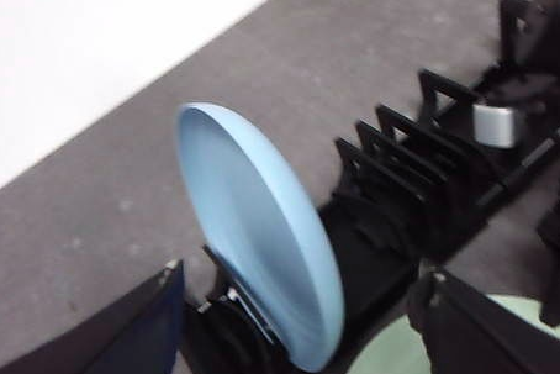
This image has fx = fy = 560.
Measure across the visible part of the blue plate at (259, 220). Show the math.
True size ≈ 18.5 cm
Edges: (186, 105), (336, 346)
Size in pixels = √((336 − 186)² + (346 − 105)²) = 284 px
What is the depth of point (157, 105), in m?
0.749
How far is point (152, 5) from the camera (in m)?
0.744
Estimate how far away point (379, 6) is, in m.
0.706
